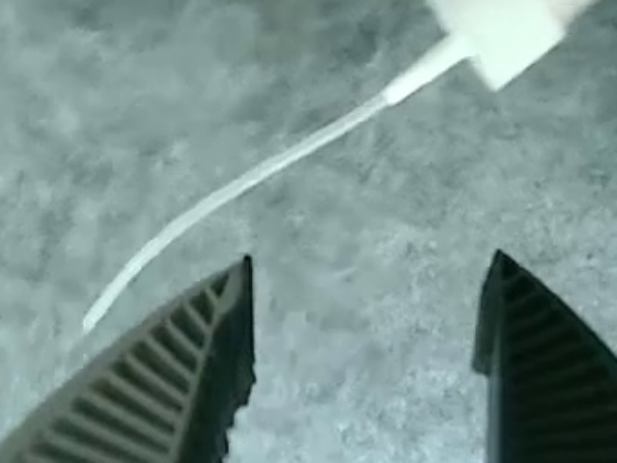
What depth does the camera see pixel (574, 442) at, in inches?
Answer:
Pixel (574, 442) sits about 3.3 in away.
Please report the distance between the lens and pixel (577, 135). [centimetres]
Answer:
About 18.1 cm from the camera.
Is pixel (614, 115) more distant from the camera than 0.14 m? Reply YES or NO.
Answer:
YES
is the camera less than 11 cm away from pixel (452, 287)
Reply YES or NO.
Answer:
NO
